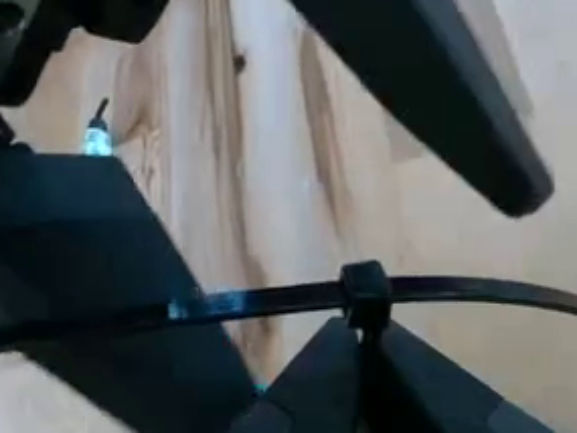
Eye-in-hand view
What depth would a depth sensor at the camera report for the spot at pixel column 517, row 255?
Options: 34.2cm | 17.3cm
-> 17.3cm
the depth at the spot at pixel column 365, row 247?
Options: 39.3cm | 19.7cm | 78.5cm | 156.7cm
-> 19.7cm
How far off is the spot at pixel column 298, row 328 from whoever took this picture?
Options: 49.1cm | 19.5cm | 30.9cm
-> 19.5cm
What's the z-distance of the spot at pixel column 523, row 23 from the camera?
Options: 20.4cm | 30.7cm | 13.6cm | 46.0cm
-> 20.4cm
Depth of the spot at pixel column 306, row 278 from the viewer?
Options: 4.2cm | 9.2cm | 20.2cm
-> 20.2cm
